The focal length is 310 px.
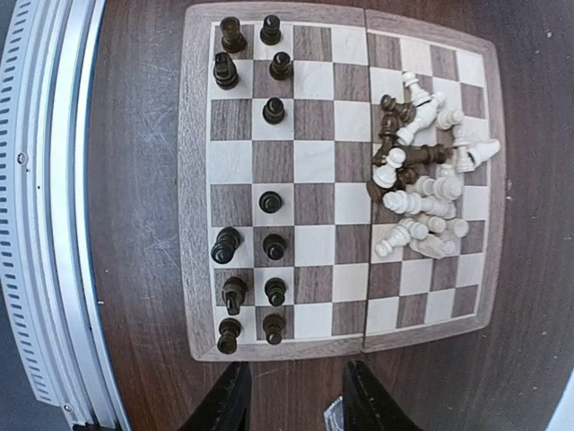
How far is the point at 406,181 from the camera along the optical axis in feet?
0.70

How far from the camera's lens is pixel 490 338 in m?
0.29

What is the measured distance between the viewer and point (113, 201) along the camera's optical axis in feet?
0.74

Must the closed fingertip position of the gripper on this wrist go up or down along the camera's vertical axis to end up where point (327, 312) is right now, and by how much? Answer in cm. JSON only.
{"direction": "down", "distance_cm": 2.4}

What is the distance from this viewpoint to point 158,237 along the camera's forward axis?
23.3 cm

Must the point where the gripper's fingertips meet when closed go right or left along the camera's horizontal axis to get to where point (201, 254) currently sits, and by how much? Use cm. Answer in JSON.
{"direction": "left", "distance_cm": 6.7}

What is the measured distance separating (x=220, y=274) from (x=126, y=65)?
19.2 centimetres

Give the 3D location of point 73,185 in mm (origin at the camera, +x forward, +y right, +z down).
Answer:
(220, -191, -24)

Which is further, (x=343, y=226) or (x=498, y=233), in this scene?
(x=498, y=233)

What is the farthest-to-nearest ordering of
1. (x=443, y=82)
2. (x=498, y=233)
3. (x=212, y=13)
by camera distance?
(x=498, y=233)
(x=443, y=82)
(x=212, y=13)

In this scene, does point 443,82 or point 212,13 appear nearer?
point 212,13

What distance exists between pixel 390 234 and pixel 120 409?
0.33 metres

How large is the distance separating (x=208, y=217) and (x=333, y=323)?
5.00 inches

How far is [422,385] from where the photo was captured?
282 mm

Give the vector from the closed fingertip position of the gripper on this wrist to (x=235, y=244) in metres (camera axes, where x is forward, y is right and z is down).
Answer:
(0.111, -0.040, -0.033)

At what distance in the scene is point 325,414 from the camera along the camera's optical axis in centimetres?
26.8

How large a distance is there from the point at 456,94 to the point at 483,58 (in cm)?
6.0

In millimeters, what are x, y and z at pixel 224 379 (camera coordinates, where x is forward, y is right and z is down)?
(78, -19, 48)

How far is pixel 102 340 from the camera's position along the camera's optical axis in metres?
0.24

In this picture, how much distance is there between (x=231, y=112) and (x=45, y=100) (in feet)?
0.62

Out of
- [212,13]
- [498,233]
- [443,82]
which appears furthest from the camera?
[498,233]

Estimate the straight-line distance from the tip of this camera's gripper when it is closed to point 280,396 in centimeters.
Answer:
21.2

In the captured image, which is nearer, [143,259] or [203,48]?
[203,48]

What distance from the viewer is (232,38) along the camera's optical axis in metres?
0.18

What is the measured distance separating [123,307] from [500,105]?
1.304 ft

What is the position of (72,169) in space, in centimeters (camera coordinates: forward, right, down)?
(21.8, -19.2, -3.8)

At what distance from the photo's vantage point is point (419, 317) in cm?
24.1
